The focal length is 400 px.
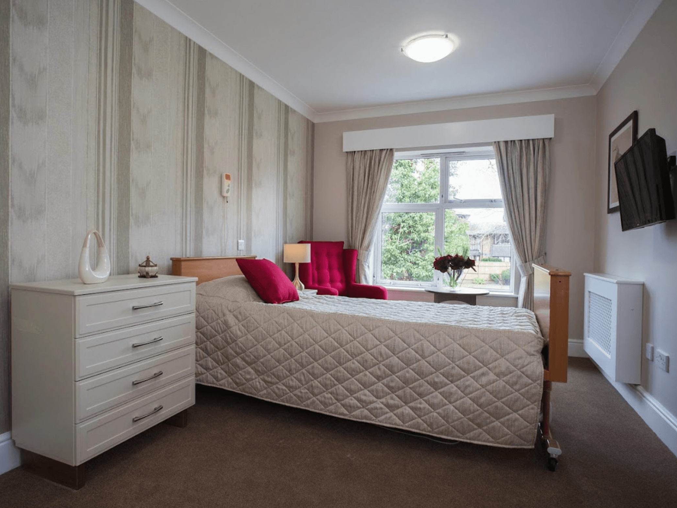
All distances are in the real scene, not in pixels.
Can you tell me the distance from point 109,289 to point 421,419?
1568 mm

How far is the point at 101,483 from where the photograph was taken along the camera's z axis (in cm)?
166

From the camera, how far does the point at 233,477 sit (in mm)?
1722

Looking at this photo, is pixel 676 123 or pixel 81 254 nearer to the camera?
pixel 81 254

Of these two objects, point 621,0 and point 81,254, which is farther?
point 621,0

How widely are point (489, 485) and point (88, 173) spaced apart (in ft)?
8.25

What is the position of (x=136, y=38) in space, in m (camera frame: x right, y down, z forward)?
(-1.25, -1.33, 2.44)

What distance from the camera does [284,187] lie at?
13.9ft

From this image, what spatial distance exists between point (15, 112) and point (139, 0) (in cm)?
115

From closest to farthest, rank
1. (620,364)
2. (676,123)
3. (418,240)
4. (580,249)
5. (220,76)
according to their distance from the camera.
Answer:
(676,123), (620,364), (220,76), (580,249), (418,240)

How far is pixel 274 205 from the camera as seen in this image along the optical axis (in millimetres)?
4057

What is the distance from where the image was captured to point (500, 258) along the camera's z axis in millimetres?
4367

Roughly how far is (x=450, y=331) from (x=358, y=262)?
8.99 ft

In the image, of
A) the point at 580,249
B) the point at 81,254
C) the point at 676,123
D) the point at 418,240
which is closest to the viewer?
the point at 81,254

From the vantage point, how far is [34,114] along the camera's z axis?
188 centimetres

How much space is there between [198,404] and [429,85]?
3452 mm

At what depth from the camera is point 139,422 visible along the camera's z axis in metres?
1.88

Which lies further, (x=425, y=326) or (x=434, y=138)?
(x=434, y=138)

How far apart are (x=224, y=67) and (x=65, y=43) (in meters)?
1.37

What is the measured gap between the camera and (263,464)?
6.01ft

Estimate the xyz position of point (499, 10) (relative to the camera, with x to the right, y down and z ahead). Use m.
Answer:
(1.06, -1.60, 2.60)

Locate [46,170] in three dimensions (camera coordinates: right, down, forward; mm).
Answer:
(-1431, -410, 1933)

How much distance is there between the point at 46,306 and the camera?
1656 mm
